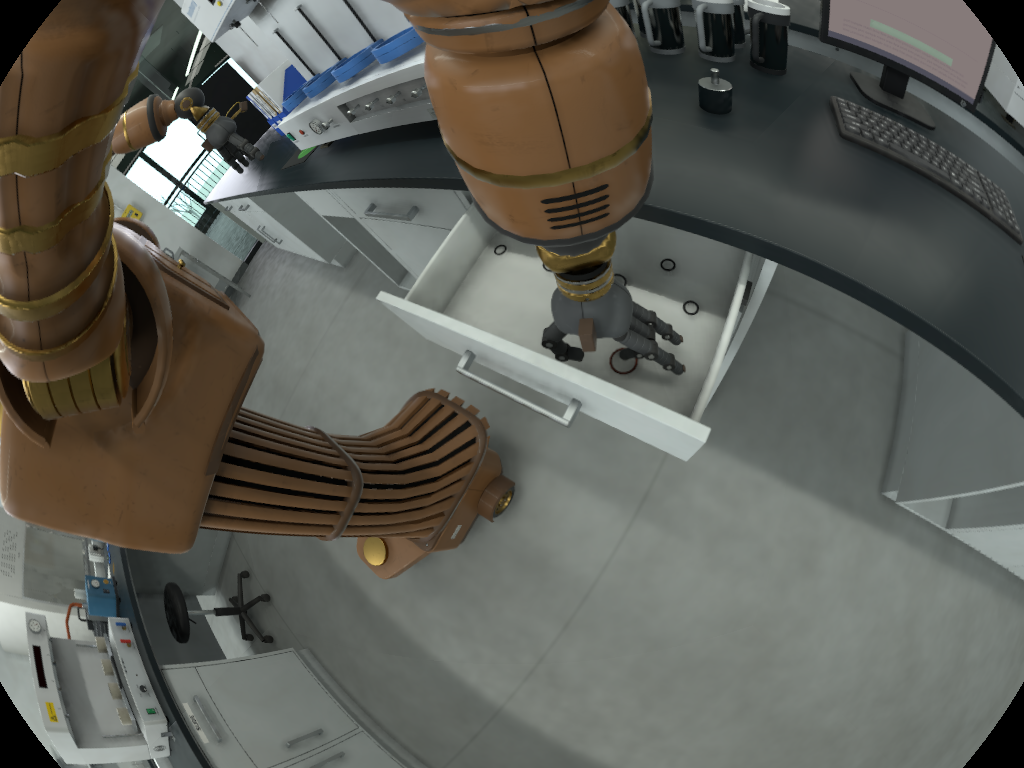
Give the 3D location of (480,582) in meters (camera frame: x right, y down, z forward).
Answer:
(-0.108, 0.684, 1.097)

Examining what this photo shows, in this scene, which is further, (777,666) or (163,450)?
(777,666)

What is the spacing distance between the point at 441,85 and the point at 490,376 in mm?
1253

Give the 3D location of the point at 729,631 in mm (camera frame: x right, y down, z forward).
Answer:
(666, 758, 764)

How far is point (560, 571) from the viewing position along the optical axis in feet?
3.362

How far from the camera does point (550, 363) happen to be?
38.3 cm

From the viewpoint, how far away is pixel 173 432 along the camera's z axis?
28.7 centimetres

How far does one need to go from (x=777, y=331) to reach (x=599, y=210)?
4.021ft

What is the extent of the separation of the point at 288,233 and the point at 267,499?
70.13 inches

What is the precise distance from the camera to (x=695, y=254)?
1.647ft

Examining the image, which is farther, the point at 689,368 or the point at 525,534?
the point at 525,534

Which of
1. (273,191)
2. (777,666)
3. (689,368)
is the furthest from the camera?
(273,191)

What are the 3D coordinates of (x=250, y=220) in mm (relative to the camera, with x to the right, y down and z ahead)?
(-1805, -1128, 1819)

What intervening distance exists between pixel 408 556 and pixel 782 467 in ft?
3.907

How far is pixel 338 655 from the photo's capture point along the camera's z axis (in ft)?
3.813

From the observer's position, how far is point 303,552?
1.404 meters

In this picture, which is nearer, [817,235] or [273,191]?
[817,235]

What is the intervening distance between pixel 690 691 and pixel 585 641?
1.339ft

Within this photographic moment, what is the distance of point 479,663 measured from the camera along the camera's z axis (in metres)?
0.988

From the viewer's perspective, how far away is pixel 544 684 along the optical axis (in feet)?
2.932

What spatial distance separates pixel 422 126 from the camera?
62.5 cm

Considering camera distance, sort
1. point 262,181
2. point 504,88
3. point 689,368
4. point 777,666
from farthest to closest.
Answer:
point 262,181, point 777,666, point 689,368, point 504,88

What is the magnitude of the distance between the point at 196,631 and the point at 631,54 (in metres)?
2.818
